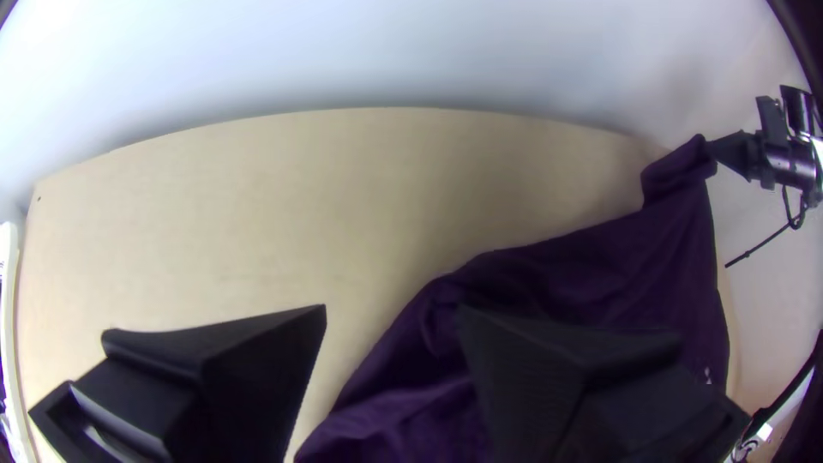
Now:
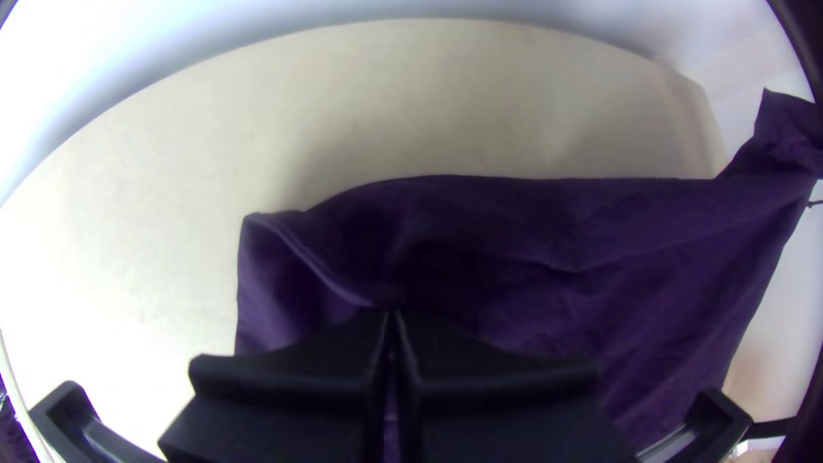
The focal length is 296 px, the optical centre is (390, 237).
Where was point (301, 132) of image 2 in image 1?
[412, 171]
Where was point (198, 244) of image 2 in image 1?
[335, 229]
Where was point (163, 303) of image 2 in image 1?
[291, 271]
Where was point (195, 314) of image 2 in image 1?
[325, 281]
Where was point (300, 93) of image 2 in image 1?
[407, 147]
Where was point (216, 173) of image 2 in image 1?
[351, 185]
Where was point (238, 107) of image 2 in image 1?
[365, 147]
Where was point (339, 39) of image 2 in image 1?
[427, 118]
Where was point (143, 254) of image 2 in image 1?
[276, 231]
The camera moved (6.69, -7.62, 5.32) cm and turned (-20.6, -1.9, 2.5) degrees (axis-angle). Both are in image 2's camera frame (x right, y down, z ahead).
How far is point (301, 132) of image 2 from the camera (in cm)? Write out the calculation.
In image 1: (412, 171)
Lens distortion: too large to triangulate
Depth ≈ 14.3 cm
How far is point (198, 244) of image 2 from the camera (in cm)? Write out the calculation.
In image 1: (335, 229)
Lens distortion: too large to triangulate
Depth ≈ 12.9 cm
